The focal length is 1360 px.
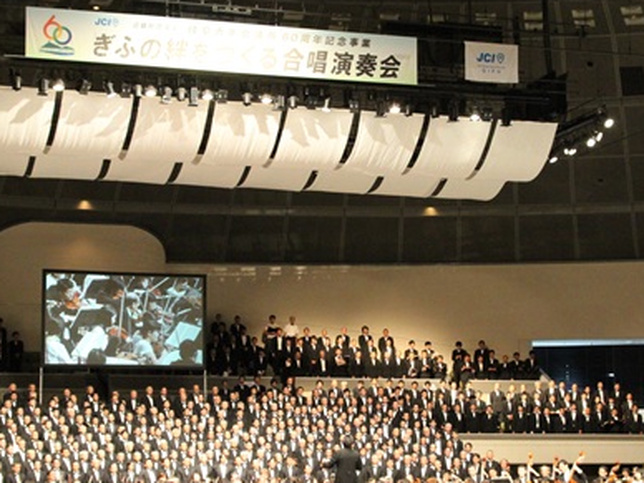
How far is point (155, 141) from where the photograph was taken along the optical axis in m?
24.4

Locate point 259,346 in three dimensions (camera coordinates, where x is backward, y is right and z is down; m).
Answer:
(-34.67, -1.58, 2.65)

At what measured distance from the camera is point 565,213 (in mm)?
36191

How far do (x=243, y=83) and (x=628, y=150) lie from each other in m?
13.6

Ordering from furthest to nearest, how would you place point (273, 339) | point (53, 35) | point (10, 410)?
point (273, 339) → point (10, 410) → point (53, 35)

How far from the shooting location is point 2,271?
34306 mm

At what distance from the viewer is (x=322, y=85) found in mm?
24432

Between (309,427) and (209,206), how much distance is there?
30.5 feet

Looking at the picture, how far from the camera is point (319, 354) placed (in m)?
33.9

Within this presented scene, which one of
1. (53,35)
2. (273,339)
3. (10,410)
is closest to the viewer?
(53,35)

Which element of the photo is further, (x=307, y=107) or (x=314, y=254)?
(x=314, y=254)

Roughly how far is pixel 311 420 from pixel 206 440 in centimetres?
259

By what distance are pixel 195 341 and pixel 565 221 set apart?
11.0 m

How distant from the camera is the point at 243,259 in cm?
3671

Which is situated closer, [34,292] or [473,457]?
[473,457]

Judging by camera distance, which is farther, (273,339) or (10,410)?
(273,339)

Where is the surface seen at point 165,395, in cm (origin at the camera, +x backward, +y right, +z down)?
(-2944, -337, 332)

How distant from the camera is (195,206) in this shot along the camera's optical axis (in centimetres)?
3630

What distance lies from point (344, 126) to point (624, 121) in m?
11.6

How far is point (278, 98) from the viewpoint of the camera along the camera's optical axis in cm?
2457

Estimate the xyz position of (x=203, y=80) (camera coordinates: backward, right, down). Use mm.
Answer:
(-24707, -2136, -2900)

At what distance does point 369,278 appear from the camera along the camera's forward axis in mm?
36876

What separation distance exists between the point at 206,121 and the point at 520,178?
632cm
